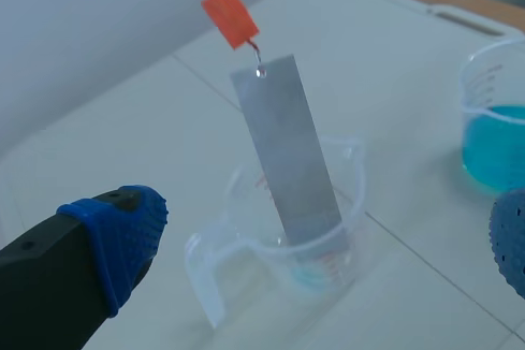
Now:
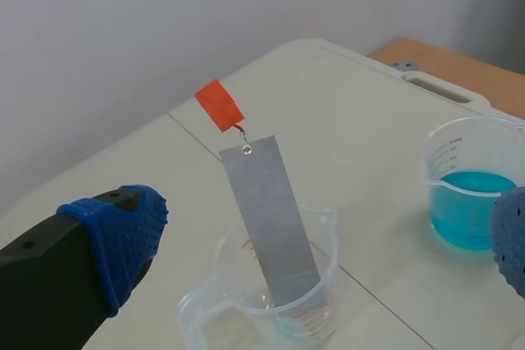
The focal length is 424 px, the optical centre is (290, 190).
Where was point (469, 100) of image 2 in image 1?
[502, 34]
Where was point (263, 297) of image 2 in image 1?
[279, 240]
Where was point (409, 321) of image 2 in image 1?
[439, 267]
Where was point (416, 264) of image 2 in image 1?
[446, 207]
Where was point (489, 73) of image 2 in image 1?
[518, 16]
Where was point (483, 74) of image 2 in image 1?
[512, 17]
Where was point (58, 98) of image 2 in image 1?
[56, 37]
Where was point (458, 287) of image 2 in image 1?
hidden
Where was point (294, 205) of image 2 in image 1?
[315, 136]
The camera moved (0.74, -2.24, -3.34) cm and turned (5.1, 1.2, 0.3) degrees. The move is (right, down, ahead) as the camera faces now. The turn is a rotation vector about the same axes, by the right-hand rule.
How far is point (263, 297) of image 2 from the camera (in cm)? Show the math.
Same point in image 1: (279, 240)
Lens distortion: small
Corrected for the turn = (279, 240) rotated by (-5.1, -1.2, -0.3) degrees = (270, 279)
Parallax in y = 279 - 297 = -18 px
Pixels from centre = 279 - 190 = 89 px
Depth = (focal length * move down - pixels from centre * move ahead) / parallax = (424 * (-2.24) - 89 * (-3.34)) / (-18) = (-949.76 - (-297.26)) / (-18) = -652.5 / (-18) = 36.2 cm
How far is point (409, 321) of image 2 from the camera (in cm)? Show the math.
Same point in image 1: (439, 267)
Lens distortion: small
Corrected for the turn = (439, 267) rotated by (-5.1, -1.2, -0.3) degrees = (433, 305)
Parallax in x = 433 - 409 = 24 px
Pixels from centre = 433 - 290 = 143 px
Depth = (focal length * move right - pixels from centre * move ahead) / parallax = (424 * 0.74 - 143 * (-3.34)) / 24 = (313.76 - (-477.62)) / 24 = 791.38 / 24 = 33.0 cm
